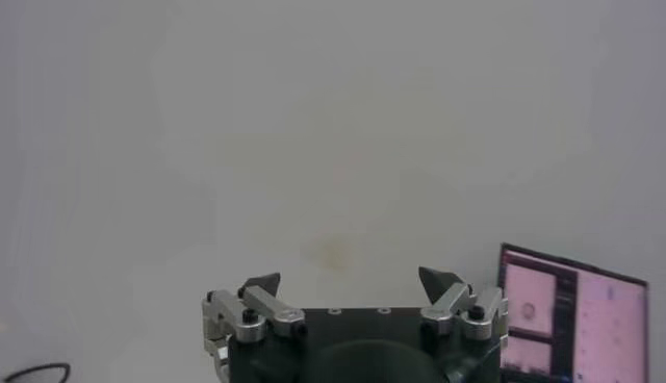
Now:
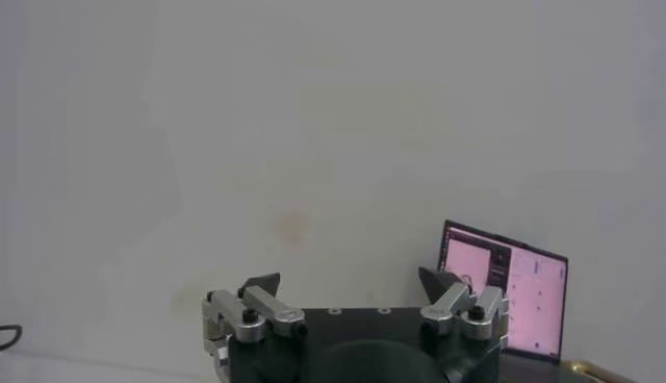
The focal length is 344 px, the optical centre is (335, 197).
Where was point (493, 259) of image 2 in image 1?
[559, 285]
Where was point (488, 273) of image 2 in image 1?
[554, 300]
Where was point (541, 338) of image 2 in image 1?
[621, 375]
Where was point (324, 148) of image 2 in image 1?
[366, 170]
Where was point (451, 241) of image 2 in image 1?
[509, 266]
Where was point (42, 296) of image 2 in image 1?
[89, 330]
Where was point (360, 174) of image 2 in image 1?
[405, 195]
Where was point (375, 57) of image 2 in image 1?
[415, 73]
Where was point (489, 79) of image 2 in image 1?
[539, 88]
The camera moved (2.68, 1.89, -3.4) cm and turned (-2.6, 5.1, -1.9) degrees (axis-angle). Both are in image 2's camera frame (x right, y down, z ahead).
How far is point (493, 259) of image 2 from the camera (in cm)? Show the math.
Same point in image 1: (559, 285)
Lens distortion: small
Corrected for the turn = (559, 285) rotated by (2.6, -5.1, 1.9) degrees = (513, 271)
Shift in x = 513 - 493 = 20 px
Pixels from centre = 513 - 335 = 178 px
Depth = (focal length · move right - pixels from centre · move ahead) / shift = (344 · 2.68 - 178 · (-3.4)) / 20 = (921.92 - (-605.2)) / 20 = 1527.12 / 20 = 76.4 cm
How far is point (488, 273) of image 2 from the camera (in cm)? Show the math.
Same point in image 1: (554, 300)
Lens distortion: small
Corrected for the turn = (554, 300) rotated by (2.6, -5.1, 1.9) degrees = (508, 285)
Shift in x = 508 - 488 = 20 px
Pixels from centre = 508 - 335 = 173 px
Depth = (focal length · move right - pixels from centre · move ahead) / shift = (344 · 2.68 - 173 · (-3.4)) / 20 = (921.92 - (-588.2)) / 20 = 1510.12 / 20 = 75.5 cm
